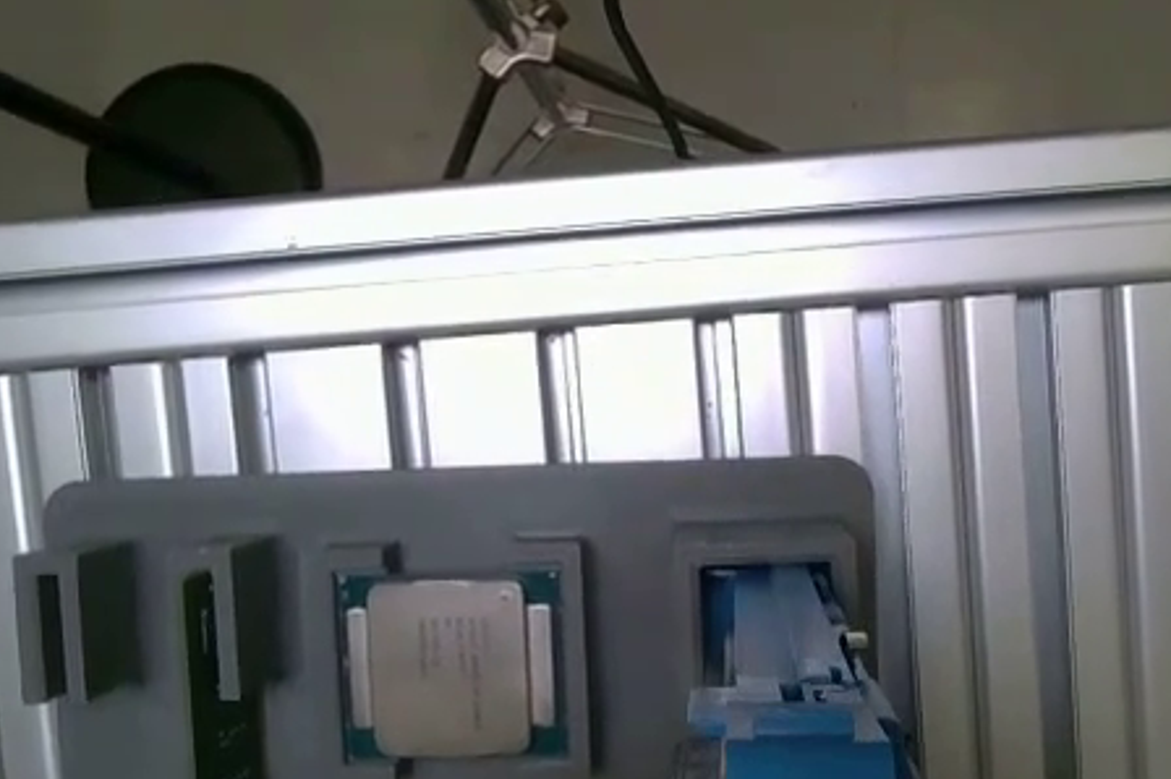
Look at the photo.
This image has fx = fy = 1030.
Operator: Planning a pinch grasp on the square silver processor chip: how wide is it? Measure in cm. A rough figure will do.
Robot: 4 centimetres
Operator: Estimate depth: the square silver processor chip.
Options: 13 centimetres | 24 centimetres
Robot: 24 centimetres
